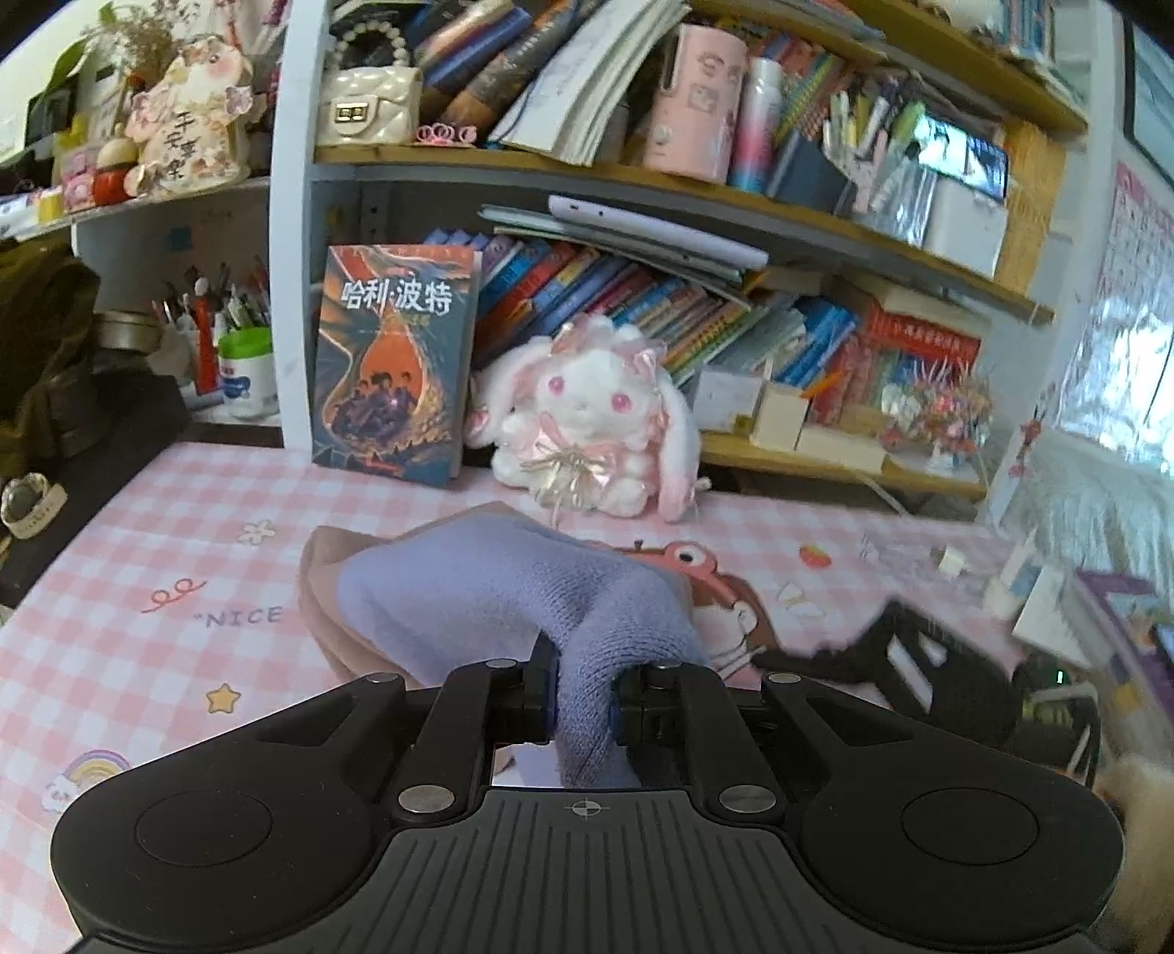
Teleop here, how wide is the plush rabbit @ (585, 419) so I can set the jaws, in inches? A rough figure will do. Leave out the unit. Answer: 9
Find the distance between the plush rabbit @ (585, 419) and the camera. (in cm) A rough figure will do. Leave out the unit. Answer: 50
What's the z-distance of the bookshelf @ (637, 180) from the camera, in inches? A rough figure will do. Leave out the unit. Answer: 18
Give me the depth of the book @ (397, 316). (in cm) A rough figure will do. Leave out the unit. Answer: 48
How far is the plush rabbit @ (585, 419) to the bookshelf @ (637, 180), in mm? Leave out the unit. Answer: 238
